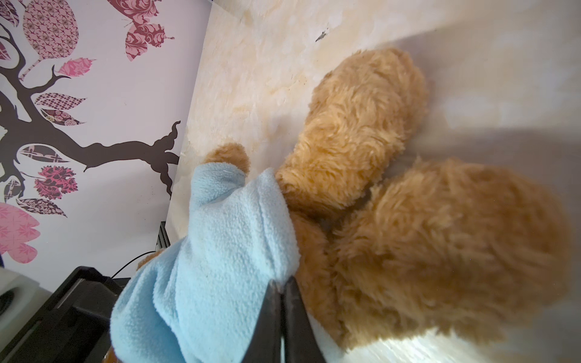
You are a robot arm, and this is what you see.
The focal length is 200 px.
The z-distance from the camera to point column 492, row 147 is 3.9 inches.
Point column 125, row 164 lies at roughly 24.3 inches from the camera.
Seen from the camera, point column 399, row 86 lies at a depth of 4.0 inches.
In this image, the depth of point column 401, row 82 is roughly 4.0 inches.
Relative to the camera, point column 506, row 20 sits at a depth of 4.0 inches.
